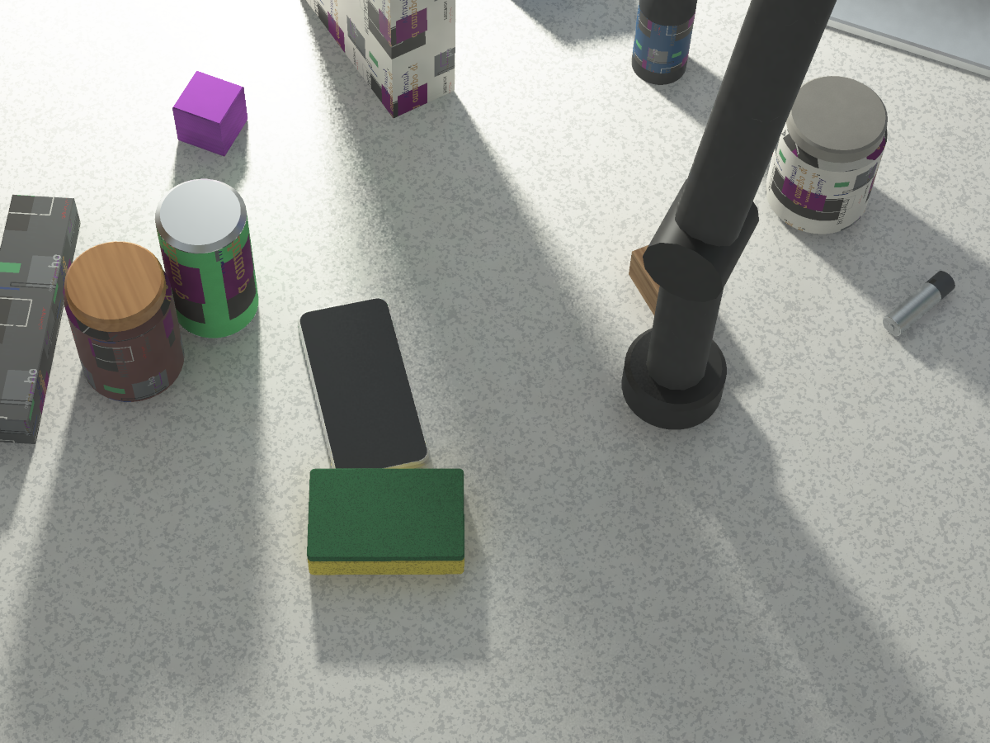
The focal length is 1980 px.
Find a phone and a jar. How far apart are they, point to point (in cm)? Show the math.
Phone: at (363, 386), depth ~ 148.3 cm
Jar: at (124, 321), depth ~ 138.8 cm
Difference in the image plane ~ 16.8 cm
Depth difference = 148.3 - 138.8 = 9.5 cm
Total distance = sqrt(difference in the image plane**2 + depth difference**2) = sqrt(16.8**2 + 9.5**2) = 19.3 cm
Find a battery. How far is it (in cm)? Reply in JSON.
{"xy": [918, 303], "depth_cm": 152.4}
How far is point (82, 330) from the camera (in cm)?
140.4
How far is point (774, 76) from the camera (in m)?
1.139
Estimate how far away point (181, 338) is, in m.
1.476
